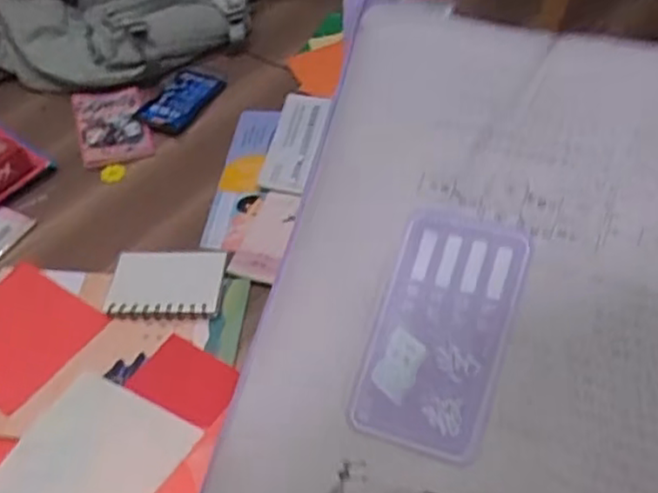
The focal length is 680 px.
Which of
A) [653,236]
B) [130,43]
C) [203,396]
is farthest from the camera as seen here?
[130,43]

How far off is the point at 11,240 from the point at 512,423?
74.1 centimetres

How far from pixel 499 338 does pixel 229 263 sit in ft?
1.77

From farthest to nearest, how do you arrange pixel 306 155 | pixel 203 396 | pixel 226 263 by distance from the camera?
pixel 306 155
pixel 226 263
pixel 203 396

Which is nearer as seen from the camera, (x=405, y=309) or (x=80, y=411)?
(x=405, y=309)

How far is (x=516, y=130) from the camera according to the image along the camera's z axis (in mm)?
303

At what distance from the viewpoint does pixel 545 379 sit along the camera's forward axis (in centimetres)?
26.5

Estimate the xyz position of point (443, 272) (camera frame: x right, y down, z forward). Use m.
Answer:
(0.047, 0.011, 0.287)

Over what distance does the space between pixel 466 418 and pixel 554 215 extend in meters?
0.09

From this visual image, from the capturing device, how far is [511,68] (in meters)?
0.33

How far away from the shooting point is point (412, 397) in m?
0.27

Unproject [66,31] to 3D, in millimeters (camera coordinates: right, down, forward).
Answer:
(-402, -326, 1054)

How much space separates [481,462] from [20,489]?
511 millimetres

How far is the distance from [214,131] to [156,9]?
209 mm

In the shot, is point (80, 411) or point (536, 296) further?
point (80, 411)

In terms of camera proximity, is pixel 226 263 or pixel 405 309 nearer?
pixel 405 309

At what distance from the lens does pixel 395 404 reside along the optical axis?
10.74 inches

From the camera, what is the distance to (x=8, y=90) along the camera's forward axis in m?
1.03

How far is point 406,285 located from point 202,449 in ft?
1.14

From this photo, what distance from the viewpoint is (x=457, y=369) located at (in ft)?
0.89

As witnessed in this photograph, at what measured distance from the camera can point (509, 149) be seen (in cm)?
30.1

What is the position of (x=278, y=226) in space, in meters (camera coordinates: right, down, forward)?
(-0.061, -0.022, 0.806)

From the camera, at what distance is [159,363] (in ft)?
2.19
